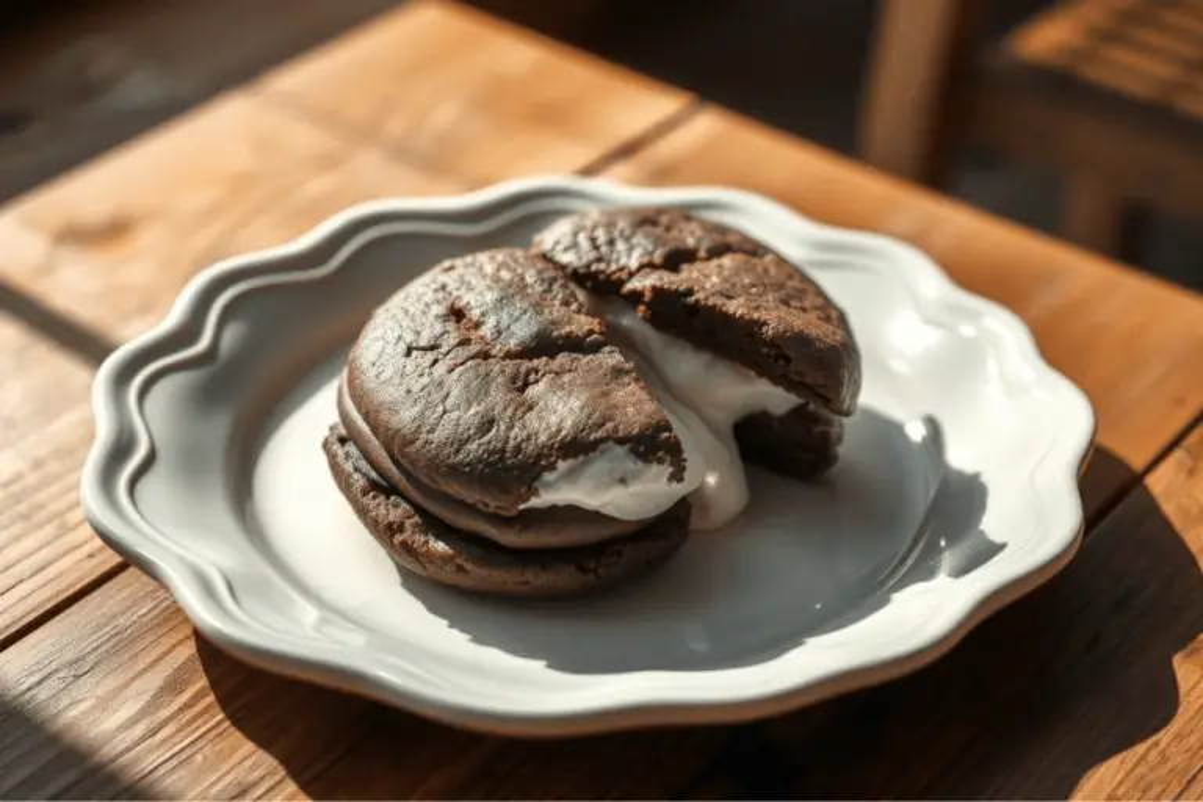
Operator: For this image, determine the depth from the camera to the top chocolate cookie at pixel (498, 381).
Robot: 52.2cm
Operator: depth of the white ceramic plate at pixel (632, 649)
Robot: 52.1cm
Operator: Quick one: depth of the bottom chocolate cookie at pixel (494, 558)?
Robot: 51.7cm
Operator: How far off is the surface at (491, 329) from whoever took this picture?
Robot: 53.6cm
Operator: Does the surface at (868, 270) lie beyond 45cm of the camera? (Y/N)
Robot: Y
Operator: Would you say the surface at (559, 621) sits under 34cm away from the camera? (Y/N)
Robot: N
